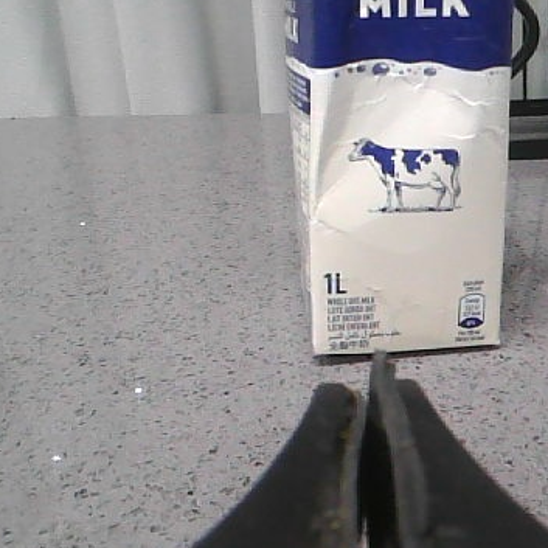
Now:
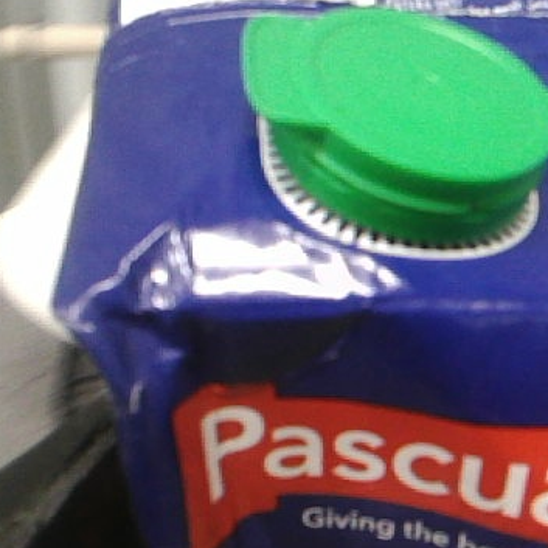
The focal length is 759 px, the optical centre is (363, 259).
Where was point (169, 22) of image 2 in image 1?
out of view
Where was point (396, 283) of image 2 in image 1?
out of view
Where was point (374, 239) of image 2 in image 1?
out of view
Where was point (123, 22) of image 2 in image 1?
out of view
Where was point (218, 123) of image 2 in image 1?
out of view
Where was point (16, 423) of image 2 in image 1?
hidden
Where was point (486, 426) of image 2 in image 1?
out of view
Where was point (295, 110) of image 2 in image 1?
out of view
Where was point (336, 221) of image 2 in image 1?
out of view
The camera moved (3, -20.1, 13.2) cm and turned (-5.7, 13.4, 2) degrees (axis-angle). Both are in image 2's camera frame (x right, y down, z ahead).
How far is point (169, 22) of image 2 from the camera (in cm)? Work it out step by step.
In image 1: out of view, so can't triangulate
Depth by eye ≈ 9.1 cm
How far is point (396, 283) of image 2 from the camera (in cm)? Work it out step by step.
In image 1: out of view, so can't triangulate
Depth by eye ≈ 6.4 cm
